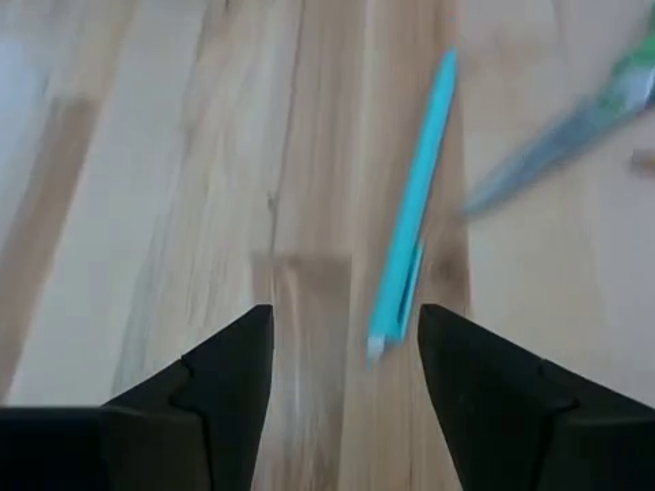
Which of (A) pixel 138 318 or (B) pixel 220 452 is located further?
(A) pixel 138 318

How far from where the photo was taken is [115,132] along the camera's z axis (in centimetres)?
21.4

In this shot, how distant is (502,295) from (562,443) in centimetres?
11.0

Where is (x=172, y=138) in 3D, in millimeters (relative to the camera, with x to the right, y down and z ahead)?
(-74, -51, 208)

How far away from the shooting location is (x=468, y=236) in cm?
17.1

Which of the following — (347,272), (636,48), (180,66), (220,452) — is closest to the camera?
(220,452)

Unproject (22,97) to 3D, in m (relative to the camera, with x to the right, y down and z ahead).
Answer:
(-0.166, -0.081, 0.232)

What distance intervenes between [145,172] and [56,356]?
0.088 meters

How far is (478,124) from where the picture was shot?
0.628ft

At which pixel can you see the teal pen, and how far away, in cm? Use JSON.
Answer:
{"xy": [415, 205], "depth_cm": 17.7}

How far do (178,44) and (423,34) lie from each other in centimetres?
12.8

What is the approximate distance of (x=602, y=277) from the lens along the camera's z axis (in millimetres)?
159

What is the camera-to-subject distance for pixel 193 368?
7.0cm

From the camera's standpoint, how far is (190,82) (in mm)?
222

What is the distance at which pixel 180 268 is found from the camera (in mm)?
180

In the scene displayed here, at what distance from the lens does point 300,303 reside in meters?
0.169

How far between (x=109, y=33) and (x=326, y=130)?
0.147 meters

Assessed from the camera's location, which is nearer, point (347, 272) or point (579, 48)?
point (347, 272)
